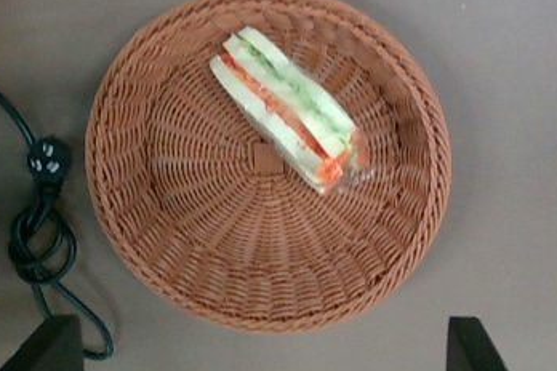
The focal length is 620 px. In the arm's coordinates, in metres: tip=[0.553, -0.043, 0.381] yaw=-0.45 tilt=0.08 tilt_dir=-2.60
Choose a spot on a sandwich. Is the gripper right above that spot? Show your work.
Sandwich: pixel (288, 111)
Spot straight below the gripper: (313, 108)
Error right in the picture ≈ -0.018 m
Error up in the picture ≈ -0.002 m
Picture right, in the arm's axes = (cos(yaw), sin(yaw)) = (cos(-0.45), sin(-0.45)) = (0.900, -0.435)
Picture up, in the arm's axes = (-sin(yaw), cos(yaw)) = (0.435, 0.900)
Move = error right × picture right + error up × picture up = -0.018 × (0.900, -0.435) + (-0.002) × (0.435, 0.900) = (-0.017, 0.006) m
New position = tip + move = (0.553, -0.043) + (-0.017, 0.006) = (0.536, -0.037) m
Distance to move = √((-0.017)² + 0.006²) = 0.018 m
Lined up (within 0.02 m)? 0.018 < 0.02, so yes
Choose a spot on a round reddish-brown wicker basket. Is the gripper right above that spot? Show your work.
Round reddish-brown wicker basket: pixel (136, 213)
Spot straight below the gripper: (313, 108)
Error right in the picture ≈ -0.158 m
Error up in the picture ≈ -0.105 m
Picture right, in the arm's axes = (cos(yaw), sin(yaw)) = (cos(-0.45), sin(-0.45)) = (0.900, -0.435)
Picture up, in the arm's axes = (-sin(yaw), cos(yaw)) = (0.435, 0.900)
Move = error right × picture right + error up × picture up = -0.158 × (0.900, -0.435) + (-0.105) × (0.435, 0.900) = (-0.188, -0.026) m
New position = tip + move = (0.553, -0.043) + (-0.188, -0.026) = (0.365, -0.069) m
Distance to move = √((-0.188)² + (-0.026)²) = 0.190 m
Lined up (within 0.02 m)? 0.190 ≥ 0.02, so no
